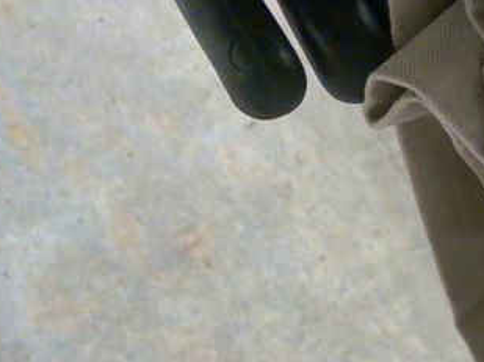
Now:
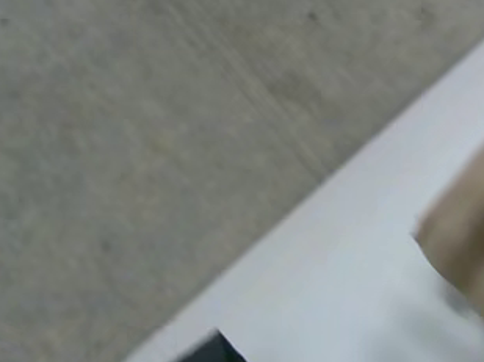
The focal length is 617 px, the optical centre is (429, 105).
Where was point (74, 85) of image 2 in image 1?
[361, 316]
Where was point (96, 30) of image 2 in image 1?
[385, 271]
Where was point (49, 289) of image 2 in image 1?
out of view
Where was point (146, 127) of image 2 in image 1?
[409, 361]
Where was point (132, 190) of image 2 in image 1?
out of view
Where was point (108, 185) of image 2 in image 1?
out of view
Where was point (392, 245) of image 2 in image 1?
out of view
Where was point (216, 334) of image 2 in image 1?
out of view
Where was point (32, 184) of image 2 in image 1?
out of view
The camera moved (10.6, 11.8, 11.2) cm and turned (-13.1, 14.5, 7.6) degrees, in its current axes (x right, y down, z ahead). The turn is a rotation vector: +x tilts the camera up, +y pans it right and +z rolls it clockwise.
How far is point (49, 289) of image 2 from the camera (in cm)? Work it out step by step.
In image 1: out of view, so can't triangulate
Depth by eye ≈ 57.7 cm
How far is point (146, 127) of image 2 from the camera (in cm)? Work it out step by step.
In image 1: (409, 361)
Lens distortion: small
Corrected for the turn = (409, 361) rotated by (13.1, -14.5, -7.6) degrees = (279, 224)
Parallax in x = 279 − 146 = 133 px
Pixels from centre = 279 − 429 = -150 px
Depth = (focal length × move right − pixels from centre × move ahead) / parallax = (617 × 10.6 − (-150) × 11.2) / 133 = (6540.2 − (-1680)) / 133 = 8220.2 / 133 = 61.8 cm
